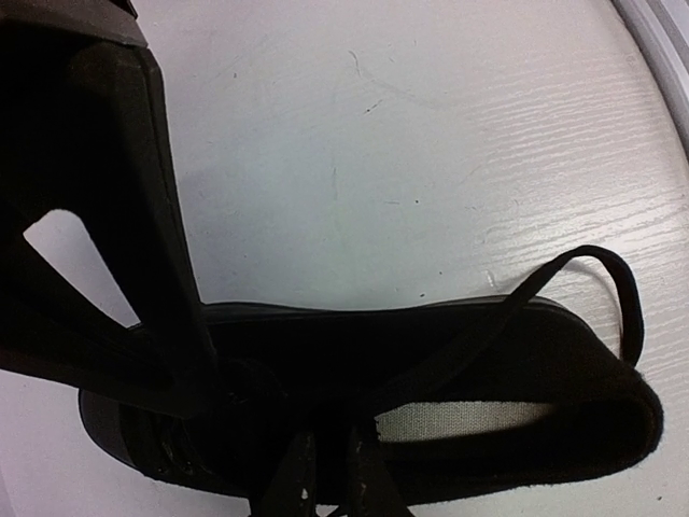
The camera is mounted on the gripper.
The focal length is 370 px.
### Pick the nearer of pixel [335, 318] and pixel [427, 69].
pixel [335, 318]

### Pick the nearer of pixel [215, 377] and pixel [502, 23].
pixel [215, 377]

### Pick the nearer of pixel [512, 199] and pixel [360, 54].
pixel [512, 199]

### Is pixel [422, 277] less than 26 cm away from where the picture was taken? Reply YES or NO.
YES

### Please give distance of pixel [427, 69] from pixel [512, 199]. In centimeters, please.
7 cm

### Between pixel [335, 318] and pixel [360, 54], what's the distance in centimeters?
13 cm

### Based on this photo, what's the distance between pixel [422, 277] and pixel [502, 23] in centimeters?
13 cm

